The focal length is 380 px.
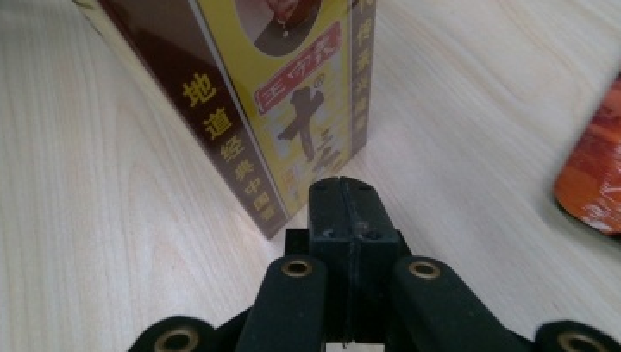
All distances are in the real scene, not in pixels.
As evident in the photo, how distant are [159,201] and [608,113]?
0.18 meters

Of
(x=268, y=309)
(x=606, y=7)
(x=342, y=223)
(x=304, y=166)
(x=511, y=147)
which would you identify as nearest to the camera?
(x=268, y=309)

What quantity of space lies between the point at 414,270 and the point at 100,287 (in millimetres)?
131

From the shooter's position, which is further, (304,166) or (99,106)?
(99,106)

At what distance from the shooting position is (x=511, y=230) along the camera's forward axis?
0.14 m

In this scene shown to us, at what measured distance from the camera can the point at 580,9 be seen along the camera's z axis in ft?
0.58

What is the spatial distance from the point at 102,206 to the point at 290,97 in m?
0.12

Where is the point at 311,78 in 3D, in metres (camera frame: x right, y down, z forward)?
(0.000, -0.026, 0.099)

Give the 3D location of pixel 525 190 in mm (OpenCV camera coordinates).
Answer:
(80, 5, 141)

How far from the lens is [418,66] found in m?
0.18

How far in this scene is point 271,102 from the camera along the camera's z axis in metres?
0.09

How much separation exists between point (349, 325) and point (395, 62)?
5.31 inches

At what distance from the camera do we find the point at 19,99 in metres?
0.20

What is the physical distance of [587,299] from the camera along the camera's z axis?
121mm

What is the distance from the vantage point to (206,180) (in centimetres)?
16.3

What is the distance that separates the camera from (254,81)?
0.272 feet

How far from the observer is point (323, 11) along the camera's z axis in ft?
0.28

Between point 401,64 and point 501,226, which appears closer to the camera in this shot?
point 501,226

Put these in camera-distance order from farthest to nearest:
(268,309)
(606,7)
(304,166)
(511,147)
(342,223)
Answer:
(606,7) > (511,147) > (304,166) > (342,223) > (268,309)

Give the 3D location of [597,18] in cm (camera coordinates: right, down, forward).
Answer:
(13.1, -7.2, 17.4)

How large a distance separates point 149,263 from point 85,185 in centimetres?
5.5

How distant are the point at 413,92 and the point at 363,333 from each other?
0.393ft

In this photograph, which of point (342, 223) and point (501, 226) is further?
point (501, 226)
